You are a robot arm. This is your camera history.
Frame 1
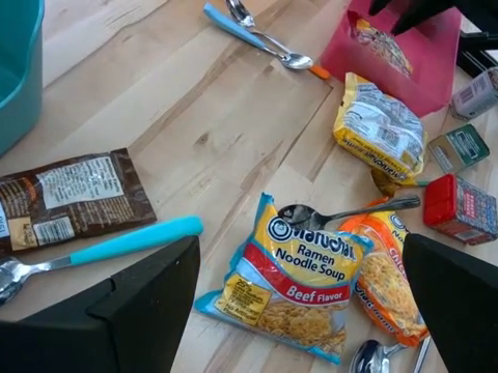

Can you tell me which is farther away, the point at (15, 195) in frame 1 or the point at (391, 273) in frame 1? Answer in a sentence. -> Of the two, the point at (15, 195) in frame 1 and the point at (391, 273) in frame 1, the farther is the point at (391, 273) in frame 1.
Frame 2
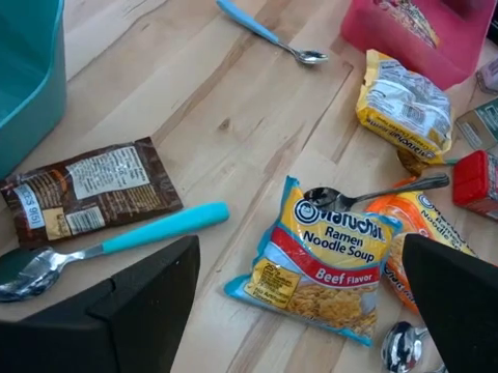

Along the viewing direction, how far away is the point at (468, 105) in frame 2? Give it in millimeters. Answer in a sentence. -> From the lens, the point at (468, 105) in frame 2 is about 489 mm away.
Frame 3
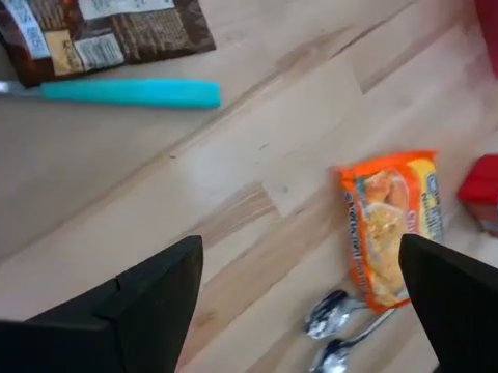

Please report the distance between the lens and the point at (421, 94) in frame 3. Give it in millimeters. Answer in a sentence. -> The distance from the camera to the point at (421, 94) in frame 3 is 328 mm.
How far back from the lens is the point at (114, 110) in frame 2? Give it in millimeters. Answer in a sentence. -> The distance between the lens and the point at (114, 110) in frame 2 is 333 mm.
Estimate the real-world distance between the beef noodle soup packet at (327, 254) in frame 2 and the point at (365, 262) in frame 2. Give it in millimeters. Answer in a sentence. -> The real-world distance between the beef noodle soup packet at (327, 254) in frame 2 and the point at (365, 262) in frame 2 is approximately 38 mm.
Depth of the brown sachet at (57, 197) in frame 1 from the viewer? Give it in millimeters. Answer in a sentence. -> The brown sachet at (57, 197) in frame 1 lies at roughly 278 mm from the camera.
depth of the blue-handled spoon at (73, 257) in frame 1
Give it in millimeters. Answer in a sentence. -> The distance from the camera to the blue-handled spoon at (73, 257) in frame 1 is 267 mm.
